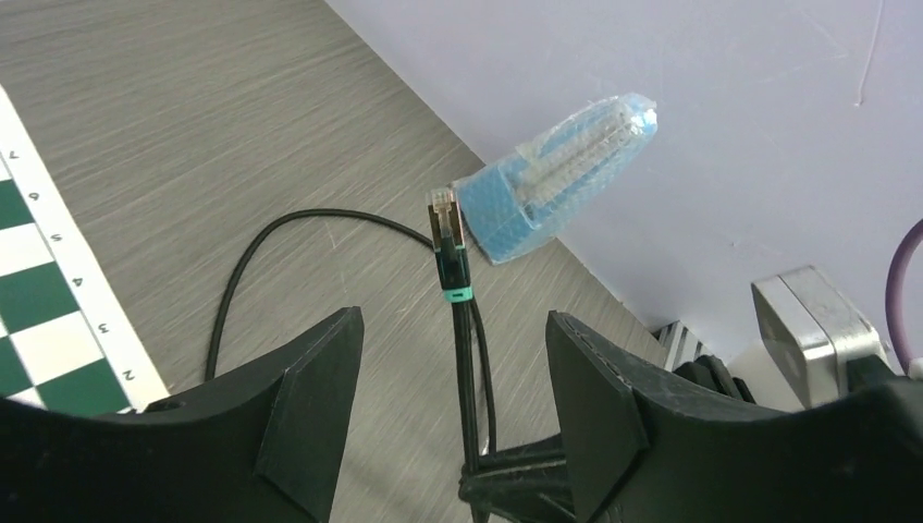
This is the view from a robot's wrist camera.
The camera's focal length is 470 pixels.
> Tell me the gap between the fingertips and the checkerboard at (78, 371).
288 mm
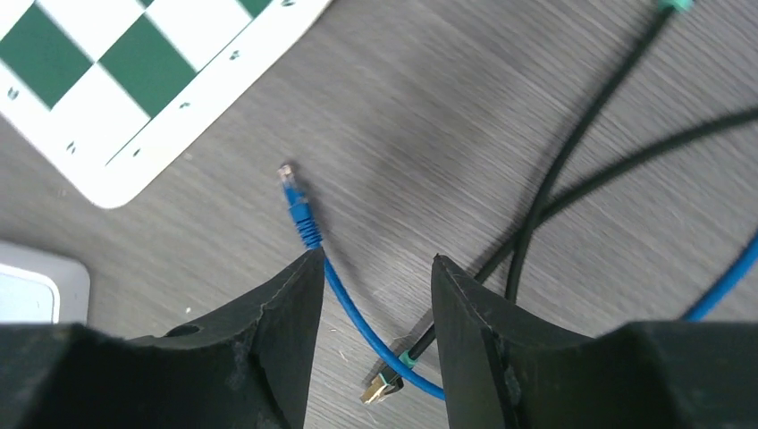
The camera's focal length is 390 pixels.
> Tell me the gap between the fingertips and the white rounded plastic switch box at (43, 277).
183 mm
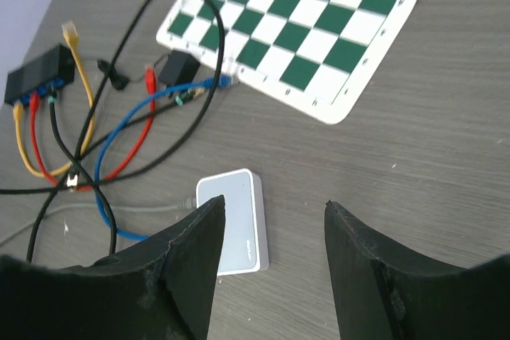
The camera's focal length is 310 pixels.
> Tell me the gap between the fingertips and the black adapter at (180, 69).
306 mm
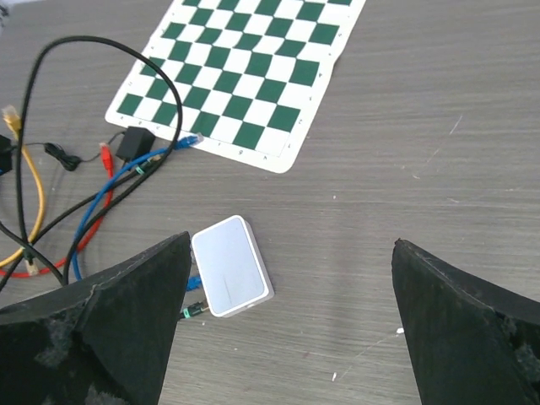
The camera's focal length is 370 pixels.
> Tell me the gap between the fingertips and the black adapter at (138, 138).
433 mm
